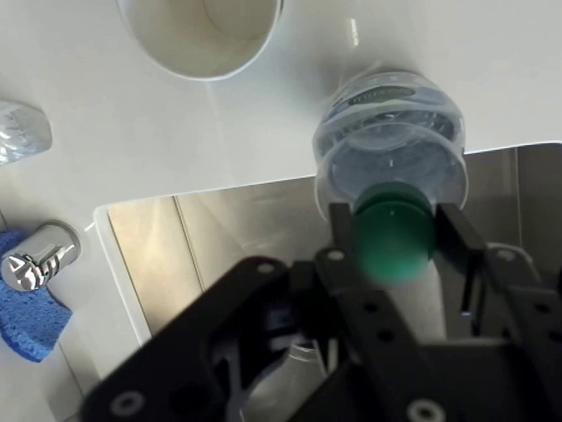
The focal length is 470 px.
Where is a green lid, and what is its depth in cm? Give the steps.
Pixel: (395, 235)
Endpoints: (387, 183), (398, 281)
Size in pixels = √((398 − 387)² + (281 − 183)²) = 99 px
True size ≈ 3.5 cm
Depth = focal length × true size / size in pixels = 470 × 3.5 / 99 = 16.6 cm
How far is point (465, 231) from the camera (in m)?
0.15
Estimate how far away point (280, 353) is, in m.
0.12
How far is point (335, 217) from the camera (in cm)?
15.2
